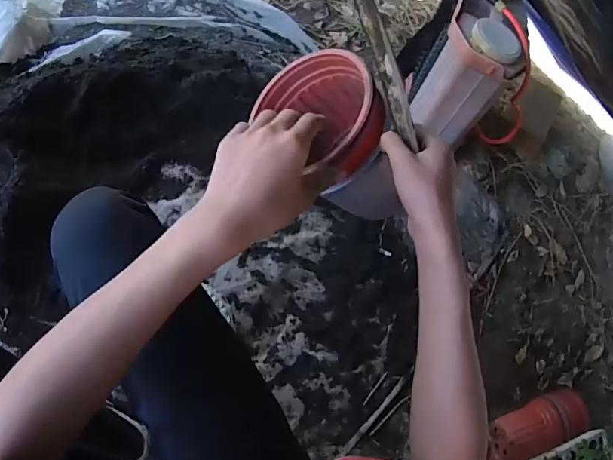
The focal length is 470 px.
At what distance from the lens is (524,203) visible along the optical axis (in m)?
1.25

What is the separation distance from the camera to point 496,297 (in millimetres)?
1152

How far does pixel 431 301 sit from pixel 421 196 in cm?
10.5

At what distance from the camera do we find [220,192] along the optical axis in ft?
1.22

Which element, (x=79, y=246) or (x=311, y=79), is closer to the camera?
(x=79, y=246)

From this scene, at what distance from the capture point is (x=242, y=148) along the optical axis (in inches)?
15.41

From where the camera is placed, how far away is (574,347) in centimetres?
116.1

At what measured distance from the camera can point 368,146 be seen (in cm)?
49.2

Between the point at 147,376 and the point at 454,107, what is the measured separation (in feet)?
2.69

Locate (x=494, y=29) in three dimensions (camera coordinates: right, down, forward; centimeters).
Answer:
(38.7, -39.3, 80.6)

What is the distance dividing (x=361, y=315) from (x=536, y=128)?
788mm

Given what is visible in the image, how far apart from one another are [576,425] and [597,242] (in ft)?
2.01

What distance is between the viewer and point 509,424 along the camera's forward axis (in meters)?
0.91

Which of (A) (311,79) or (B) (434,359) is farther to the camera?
(A) (311,79)

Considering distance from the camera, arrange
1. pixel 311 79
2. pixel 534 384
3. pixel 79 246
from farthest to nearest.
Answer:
pixel 534 384
pixel 311 79
pixel 79 246

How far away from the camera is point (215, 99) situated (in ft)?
3.51

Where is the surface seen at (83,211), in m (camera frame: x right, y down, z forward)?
(-0.216, -0.021, 0.417)

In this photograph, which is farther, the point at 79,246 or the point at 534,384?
the point at 534,384

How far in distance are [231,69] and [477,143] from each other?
0.72m

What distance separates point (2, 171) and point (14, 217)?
0.11m

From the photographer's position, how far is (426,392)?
17.63 inches

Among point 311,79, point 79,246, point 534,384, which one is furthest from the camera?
point 534,384

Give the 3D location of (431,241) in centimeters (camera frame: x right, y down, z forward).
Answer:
(12.4, 1.0, 44.6)
